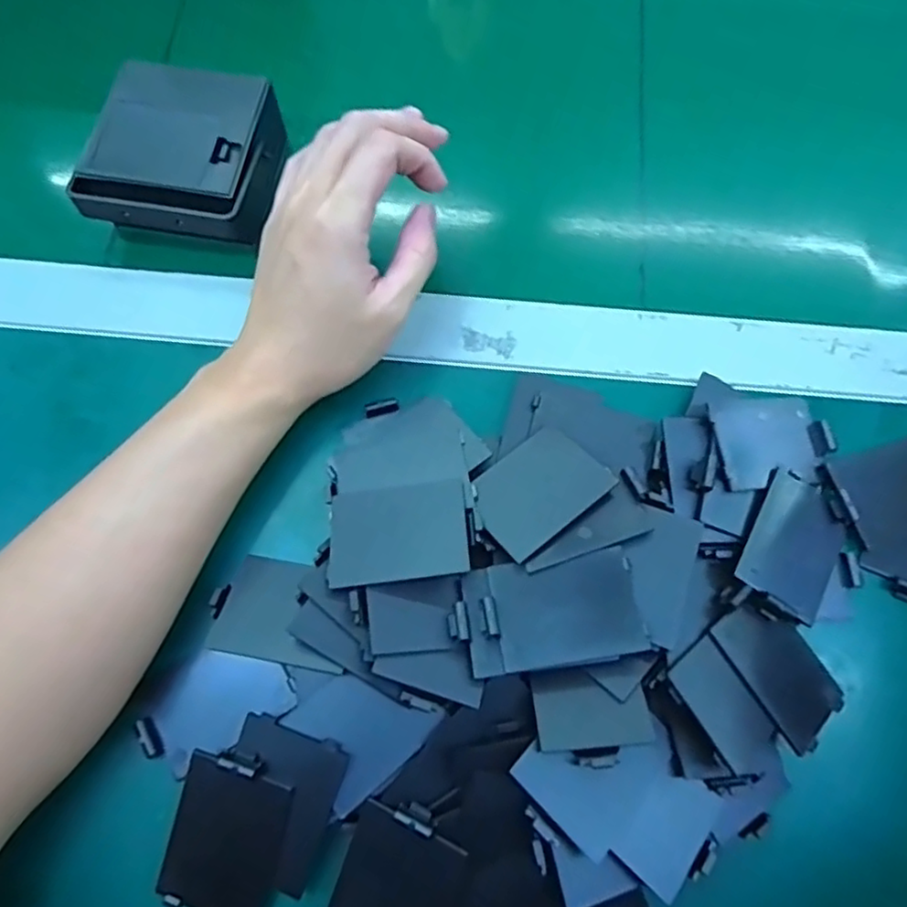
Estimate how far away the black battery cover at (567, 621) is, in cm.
27.2
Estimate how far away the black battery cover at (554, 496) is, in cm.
29.7
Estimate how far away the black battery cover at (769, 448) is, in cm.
31.2
